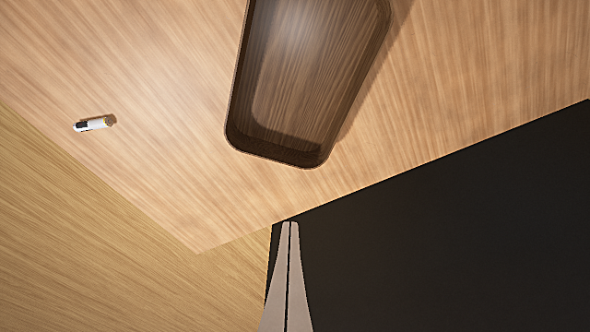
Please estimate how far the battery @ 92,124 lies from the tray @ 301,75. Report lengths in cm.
30.1
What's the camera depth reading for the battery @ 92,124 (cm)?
33.5
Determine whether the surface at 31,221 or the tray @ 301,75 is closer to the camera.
tray @ 301,75
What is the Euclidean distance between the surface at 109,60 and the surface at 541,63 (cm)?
55.2
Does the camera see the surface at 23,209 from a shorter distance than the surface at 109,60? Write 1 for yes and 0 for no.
0
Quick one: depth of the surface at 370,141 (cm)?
36.9
